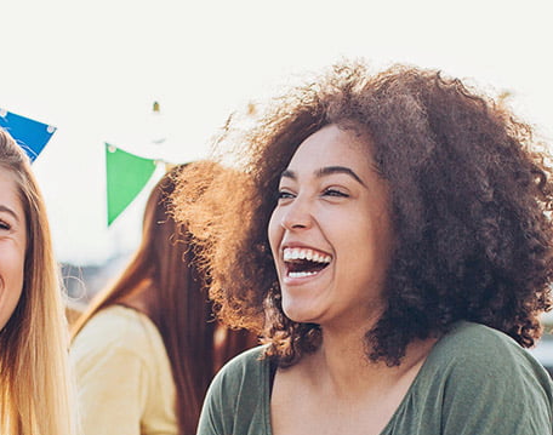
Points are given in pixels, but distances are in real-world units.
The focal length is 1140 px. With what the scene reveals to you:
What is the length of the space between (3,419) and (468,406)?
0.84m

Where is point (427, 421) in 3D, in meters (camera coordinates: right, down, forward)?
(0.20, 0.27, 1.55)

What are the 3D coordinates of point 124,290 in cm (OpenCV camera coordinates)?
(-35, 17, 261)

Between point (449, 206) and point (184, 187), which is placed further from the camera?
point (184, 187)

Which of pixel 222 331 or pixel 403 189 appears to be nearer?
pixel 403 189

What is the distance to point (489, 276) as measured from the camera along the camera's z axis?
171cm

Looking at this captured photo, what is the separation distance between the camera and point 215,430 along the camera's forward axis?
181 cm

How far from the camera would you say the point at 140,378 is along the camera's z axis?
248 cm

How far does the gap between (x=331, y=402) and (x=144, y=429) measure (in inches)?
35.7

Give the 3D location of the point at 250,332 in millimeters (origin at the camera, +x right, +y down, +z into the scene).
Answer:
(-61, 270, 2675)

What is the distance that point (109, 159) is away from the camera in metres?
3.30

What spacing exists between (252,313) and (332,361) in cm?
28

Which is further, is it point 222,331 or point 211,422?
point 222,331

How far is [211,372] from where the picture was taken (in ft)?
8.49

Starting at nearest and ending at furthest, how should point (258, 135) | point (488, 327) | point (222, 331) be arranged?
point (488, 327)
point (258, 135)
point (222, 331)

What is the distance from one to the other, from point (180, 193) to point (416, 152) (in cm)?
65

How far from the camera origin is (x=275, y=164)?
6.35 ft

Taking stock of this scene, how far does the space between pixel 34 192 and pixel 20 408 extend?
1.22 ft

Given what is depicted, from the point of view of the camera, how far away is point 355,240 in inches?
66.7

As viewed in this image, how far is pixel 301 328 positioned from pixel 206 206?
15.0 inches

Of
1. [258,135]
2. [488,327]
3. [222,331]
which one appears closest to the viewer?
[488,327]

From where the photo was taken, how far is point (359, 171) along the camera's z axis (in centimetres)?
172

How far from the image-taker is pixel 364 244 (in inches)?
67.0
